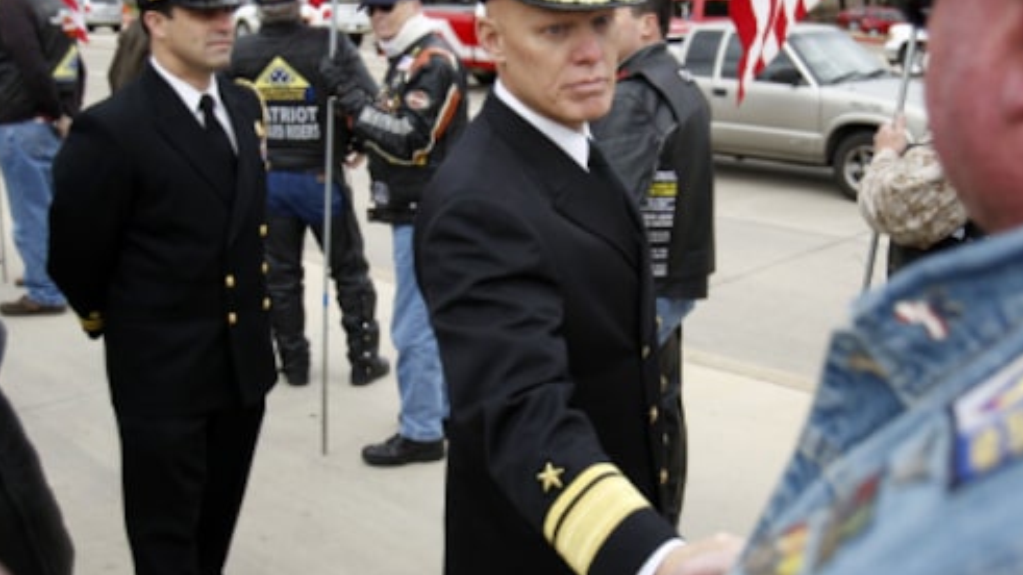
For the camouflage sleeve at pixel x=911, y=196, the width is 18 centimeters.
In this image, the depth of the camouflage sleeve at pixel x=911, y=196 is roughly 260 centimeters.
